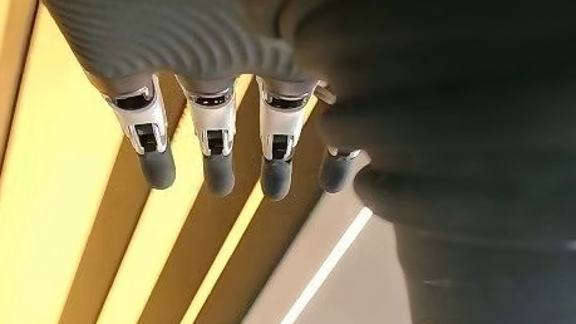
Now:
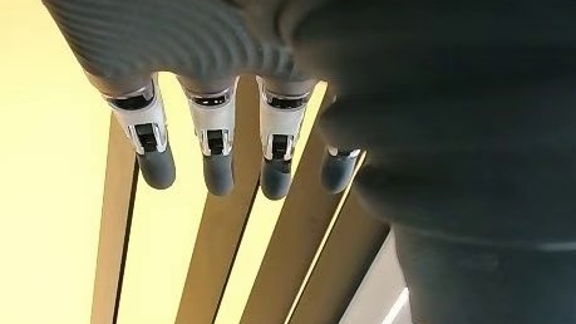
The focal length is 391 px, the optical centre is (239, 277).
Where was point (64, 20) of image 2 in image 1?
on the gripper
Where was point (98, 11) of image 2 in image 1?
on the gripper
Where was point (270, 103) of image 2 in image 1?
on the gripper
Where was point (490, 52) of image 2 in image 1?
on the gripper
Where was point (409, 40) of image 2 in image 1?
on the gripper
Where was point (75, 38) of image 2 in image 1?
on the gripper
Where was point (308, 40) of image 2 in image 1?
on the gripper
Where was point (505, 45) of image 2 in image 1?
on the gripper
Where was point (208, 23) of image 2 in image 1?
on the gripper
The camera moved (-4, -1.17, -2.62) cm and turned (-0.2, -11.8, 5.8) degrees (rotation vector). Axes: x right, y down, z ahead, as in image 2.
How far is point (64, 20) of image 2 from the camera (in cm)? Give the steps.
In image 1: it moves with the camera, so can't triangulate
Depth by eye ≈ 8.2 cm
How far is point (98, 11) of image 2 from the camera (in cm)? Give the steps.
In image 1: it moves with the camera, so can't triangulate
Depth by eye ≈ 7.8 cm
